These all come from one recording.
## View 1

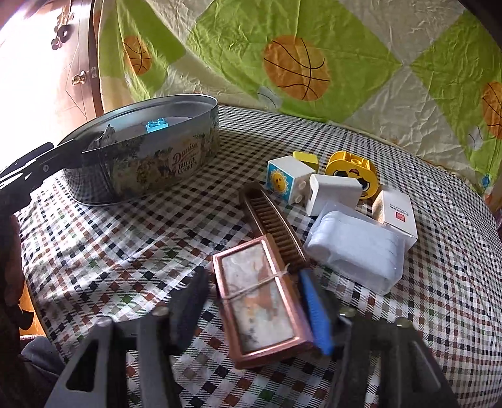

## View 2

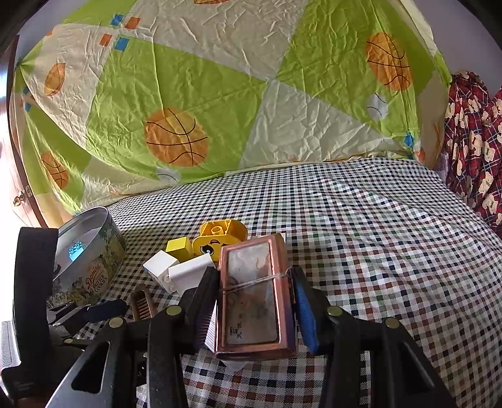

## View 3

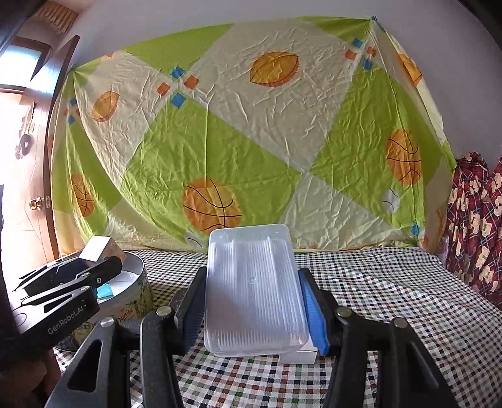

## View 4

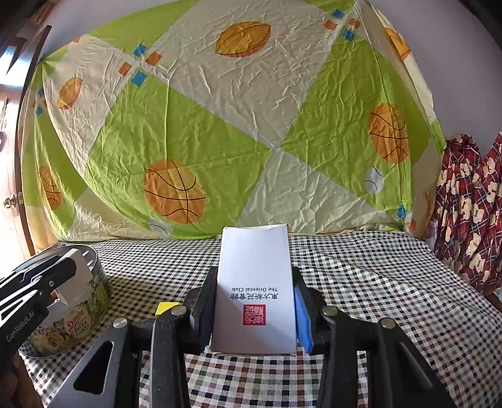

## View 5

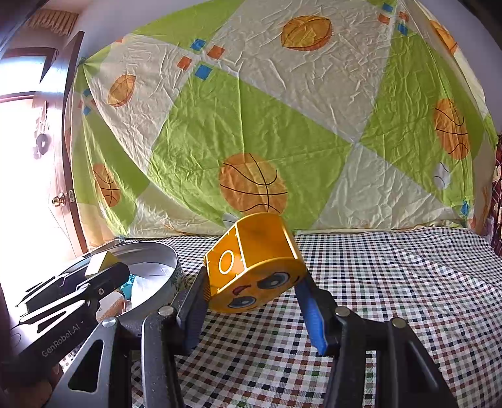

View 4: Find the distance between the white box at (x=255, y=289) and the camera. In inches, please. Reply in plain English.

The range from the camera to the white box at (x=255, y=289) is 3.7 in.

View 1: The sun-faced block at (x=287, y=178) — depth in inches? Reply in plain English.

The camera sees the sun-faced block at (x=287, y=178) at a depth of 7.2 in.

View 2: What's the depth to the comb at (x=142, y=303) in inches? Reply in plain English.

The comb at (x=142, y=303) has a depth from the camera of 6.8 in.

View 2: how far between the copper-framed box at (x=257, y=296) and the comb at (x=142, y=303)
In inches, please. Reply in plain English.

The comb at (x=142, y=303) lies at a distance from the copper-framed box at (x=257, y=296) of about 6.0 in.

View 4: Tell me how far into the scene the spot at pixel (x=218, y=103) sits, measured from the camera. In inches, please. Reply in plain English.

The spot at pixel (x=218, y=103) appears at a camera distance of 15.8 in.

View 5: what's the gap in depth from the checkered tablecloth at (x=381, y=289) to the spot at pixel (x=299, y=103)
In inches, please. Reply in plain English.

Depth-wise, the spot at pixel (x=299, y=103) exceeds the checkered tablecloth at (x=381, y=289) by 6.3 in.

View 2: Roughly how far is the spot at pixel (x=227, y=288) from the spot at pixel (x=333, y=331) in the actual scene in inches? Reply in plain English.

The Euclidean distance from the spot at pixel (x=227, y=288) to the spot at pixel (x=333, y=331) measures 2.4 in.

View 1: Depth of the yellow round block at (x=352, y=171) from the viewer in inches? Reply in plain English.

The image puts the yellow round block at (x=352, y=171) at a depth of 7.6 in.

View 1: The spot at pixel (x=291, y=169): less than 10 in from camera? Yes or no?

yes

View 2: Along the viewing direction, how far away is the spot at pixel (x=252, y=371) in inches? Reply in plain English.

The distance from the camera to the spot at pixel (x=252, y=371) comes out to 4.4 in.

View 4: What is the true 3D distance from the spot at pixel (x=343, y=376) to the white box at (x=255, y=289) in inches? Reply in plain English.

The distance of the spot at pixel (x=343, y=376) from the white box at (x=255, y=289) is about 2.5 in.

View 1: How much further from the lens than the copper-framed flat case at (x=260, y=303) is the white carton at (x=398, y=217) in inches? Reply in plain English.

Relative to the camera, the white carton at (x=398, y=217) is deeper than the copper-framed flat case at (x=260, y=303) by 2.3 in.

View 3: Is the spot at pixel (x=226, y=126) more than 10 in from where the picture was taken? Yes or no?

yes

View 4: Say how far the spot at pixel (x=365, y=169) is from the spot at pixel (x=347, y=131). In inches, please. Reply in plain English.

The segment joining the spot at pixel (x=365, y=169) and the spot at pixel (x=347, y=131) has a length of 4.0 in.

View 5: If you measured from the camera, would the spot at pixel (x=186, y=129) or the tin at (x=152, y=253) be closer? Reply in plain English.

When the spot at pixel (x=186, y=129) and the tin at (x=152, y=253) are compared by distance to the camera, the closer is the tin at (x=152, y=253).

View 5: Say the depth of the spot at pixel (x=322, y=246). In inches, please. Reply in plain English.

The distance from the camera to the spot at pixel (x=322, y=246) is 15.8 in.

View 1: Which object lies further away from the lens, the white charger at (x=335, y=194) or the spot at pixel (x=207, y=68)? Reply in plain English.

Given the white charger at (x=335, y=194) and the spot at pixel (x=207, y=68), the farther one from the lens is the spot at pixel (x=207, y=68).

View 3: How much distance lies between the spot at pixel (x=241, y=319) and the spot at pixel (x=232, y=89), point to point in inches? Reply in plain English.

The 3D distance between the spot at pixel (x=241, y=319) and the spot at pixel (x=232, y=89) comes to 20.7 in.

